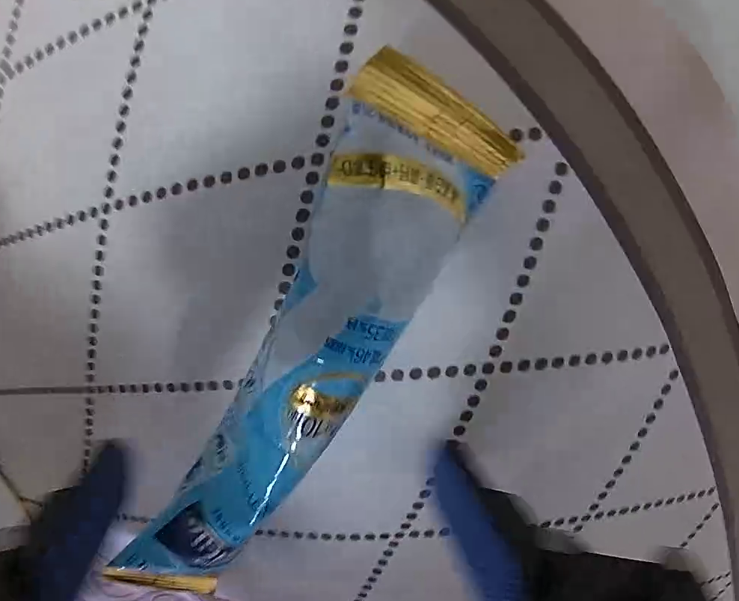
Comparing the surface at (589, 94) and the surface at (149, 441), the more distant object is the surface at (149, 441).
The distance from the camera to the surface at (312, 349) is one hundred five millimetres.
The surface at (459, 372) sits one hundred twenty-seven millimetres from the camera.
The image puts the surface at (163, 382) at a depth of one hundred thirty-six millimetres.
